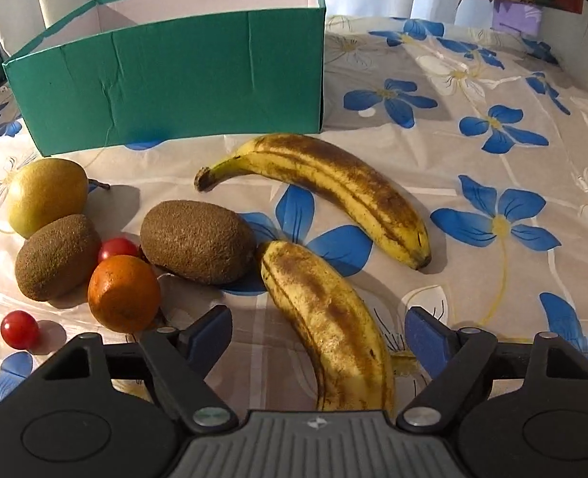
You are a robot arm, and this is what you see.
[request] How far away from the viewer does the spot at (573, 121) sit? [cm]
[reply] 32 centimeters.
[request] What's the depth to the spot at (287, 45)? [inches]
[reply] 9 inches.
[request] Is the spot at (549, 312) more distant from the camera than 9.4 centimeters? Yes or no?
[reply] Yes.
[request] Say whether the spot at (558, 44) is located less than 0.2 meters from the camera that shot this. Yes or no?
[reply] No.
